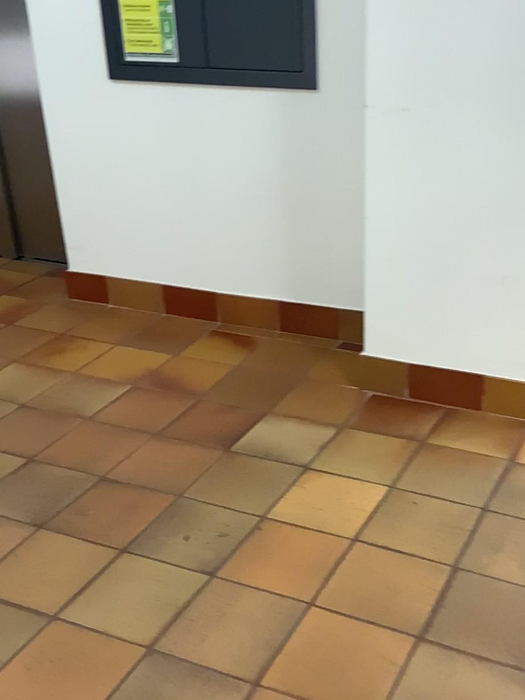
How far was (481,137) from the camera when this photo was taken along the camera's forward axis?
94.5 inches

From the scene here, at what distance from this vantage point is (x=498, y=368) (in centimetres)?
263

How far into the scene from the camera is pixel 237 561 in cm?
211

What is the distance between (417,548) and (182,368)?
1.23m

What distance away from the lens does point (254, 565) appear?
209 centimetres

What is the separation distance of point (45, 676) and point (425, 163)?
63.7 inches

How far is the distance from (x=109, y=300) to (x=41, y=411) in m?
0.88

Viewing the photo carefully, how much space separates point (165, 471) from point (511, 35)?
144cm

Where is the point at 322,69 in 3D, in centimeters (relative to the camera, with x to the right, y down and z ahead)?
(19, -89, 291)

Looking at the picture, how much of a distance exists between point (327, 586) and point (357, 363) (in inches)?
44.1

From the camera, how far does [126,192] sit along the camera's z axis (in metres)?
3.45

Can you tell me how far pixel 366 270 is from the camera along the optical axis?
274 cm

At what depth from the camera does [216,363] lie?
310 cm

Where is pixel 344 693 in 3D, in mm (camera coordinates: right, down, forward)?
(157, 661, 1716)

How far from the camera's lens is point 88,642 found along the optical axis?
1.88 m

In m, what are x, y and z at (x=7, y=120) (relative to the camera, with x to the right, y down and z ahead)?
(-1.10, -0.98, 4.02)

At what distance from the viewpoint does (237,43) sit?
2996 mm
